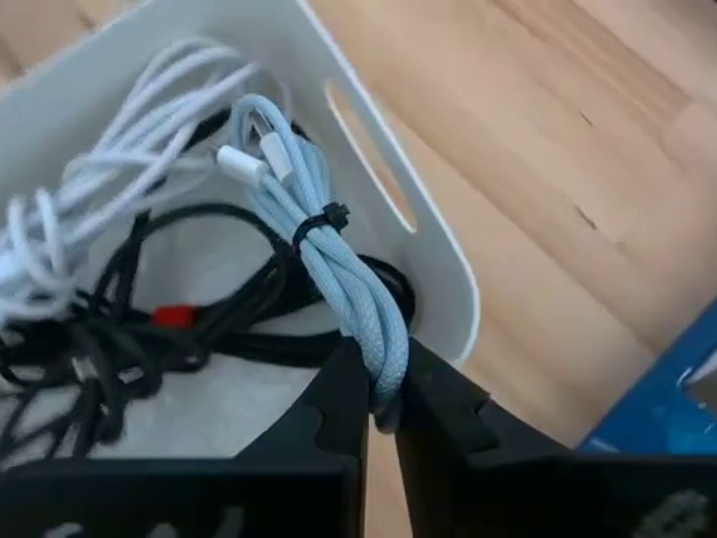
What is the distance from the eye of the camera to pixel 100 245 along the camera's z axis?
205 millimetres

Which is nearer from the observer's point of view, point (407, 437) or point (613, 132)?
point (407, 437)

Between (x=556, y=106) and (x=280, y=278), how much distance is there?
0.473ft

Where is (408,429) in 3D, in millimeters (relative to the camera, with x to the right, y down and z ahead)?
(9, 29, 88)

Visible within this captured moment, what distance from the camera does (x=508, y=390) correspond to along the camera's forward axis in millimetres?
209

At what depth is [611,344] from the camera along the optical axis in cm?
21.1

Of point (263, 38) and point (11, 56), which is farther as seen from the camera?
point (11, 56)

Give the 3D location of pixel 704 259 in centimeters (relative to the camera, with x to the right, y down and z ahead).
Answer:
(14.7, -0.4, 21.4)

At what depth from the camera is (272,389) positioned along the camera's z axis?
20.5 centimetres

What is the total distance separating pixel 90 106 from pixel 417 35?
14.5 cm

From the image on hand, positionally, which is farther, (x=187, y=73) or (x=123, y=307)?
(x=123, y=307)

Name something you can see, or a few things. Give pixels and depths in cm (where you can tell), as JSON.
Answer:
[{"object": "black cable", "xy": [220, 336]}, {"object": "white bin", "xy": [450, 305]}, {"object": "white cable", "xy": [57, 238]}, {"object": "black strap", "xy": [318, 224], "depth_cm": 12.0}]

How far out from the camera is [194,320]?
19.3 centimetres

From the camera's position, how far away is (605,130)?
0.722ft

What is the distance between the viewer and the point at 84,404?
16.4 centimetres

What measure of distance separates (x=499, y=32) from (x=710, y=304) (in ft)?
0.487

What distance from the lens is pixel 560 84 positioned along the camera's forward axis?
0.732 ft

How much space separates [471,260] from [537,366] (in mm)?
52
